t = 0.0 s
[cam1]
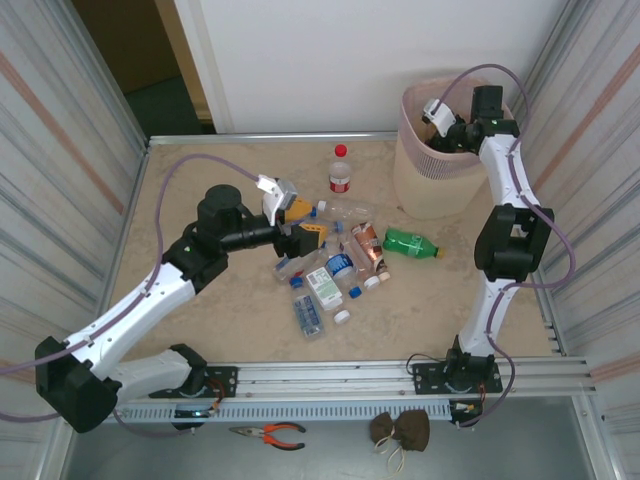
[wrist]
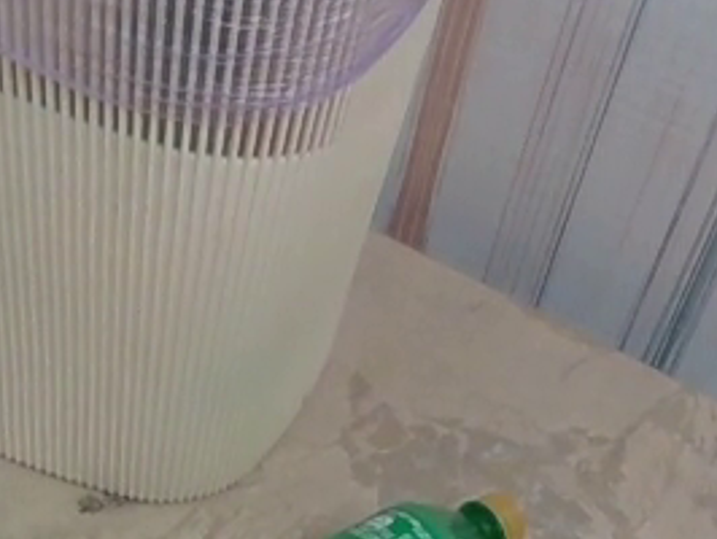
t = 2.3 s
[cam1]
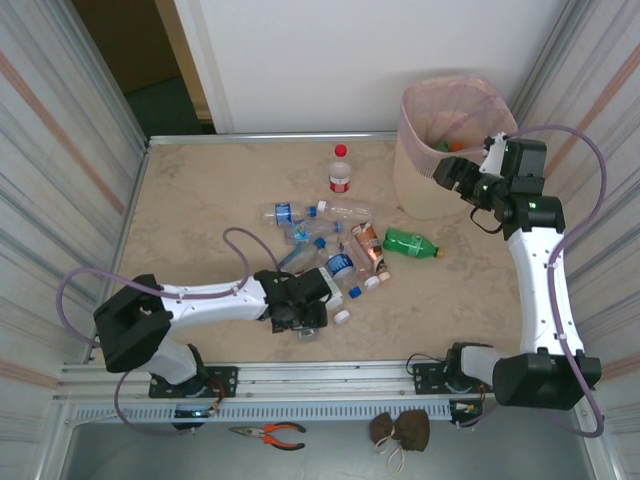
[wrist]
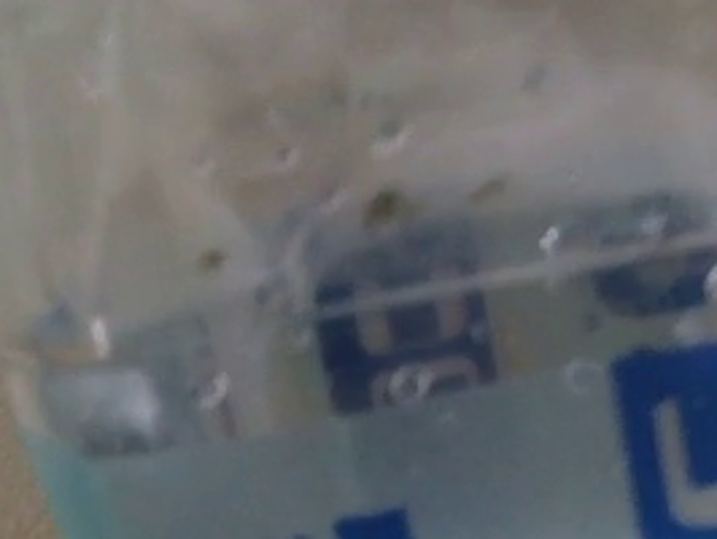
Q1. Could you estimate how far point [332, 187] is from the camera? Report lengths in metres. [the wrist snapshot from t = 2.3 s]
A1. I'd say 0.065m.

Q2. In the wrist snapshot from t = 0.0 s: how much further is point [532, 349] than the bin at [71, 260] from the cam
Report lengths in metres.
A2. Just about 0.253m.

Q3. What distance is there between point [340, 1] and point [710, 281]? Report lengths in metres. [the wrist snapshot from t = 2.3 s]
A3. Roughly 0.033m in a straight line.

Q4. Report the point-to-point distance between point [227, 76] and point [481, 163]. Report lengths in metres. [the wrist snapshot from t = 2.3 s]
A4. I'd say 0.020m.

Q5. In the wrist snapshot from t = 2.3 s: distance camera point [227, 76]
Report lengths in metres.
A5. Point [227, 76] sits about 0.074m away.

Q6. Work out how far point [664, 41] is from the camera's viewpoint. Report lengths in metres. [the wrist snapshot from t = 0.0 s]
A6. Looks like 0.685m.

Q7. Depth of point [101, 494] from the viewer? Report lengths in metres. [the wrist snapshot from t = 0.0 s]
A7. About 0.518m.

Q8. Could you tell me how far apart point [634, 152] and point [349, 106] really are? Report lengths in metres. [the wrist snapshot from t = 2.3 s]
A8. That's roughly 0.018m.

